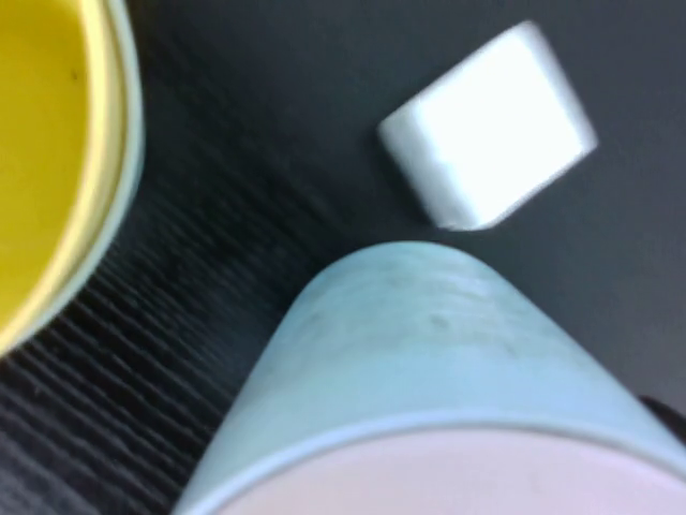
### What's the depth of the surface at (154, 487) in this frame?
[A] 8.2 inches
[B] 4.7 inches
A

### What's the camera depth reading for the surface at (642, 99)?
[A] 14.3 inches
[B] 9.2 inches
B

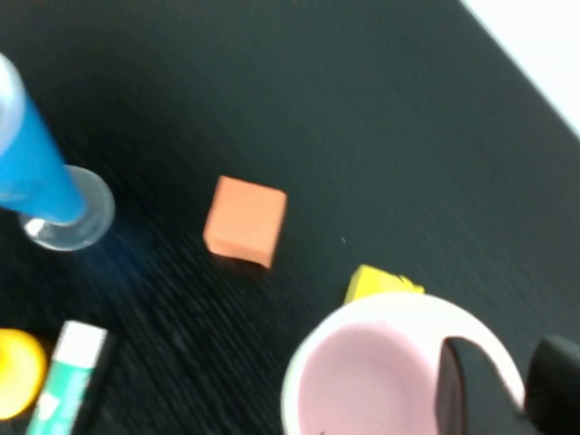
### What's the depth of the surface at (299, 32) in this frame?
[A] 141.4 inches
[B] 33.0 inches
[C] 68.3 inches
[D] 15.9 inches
D

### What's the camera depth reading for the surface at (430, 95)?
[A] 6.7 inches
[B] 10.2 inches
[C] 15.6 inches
C

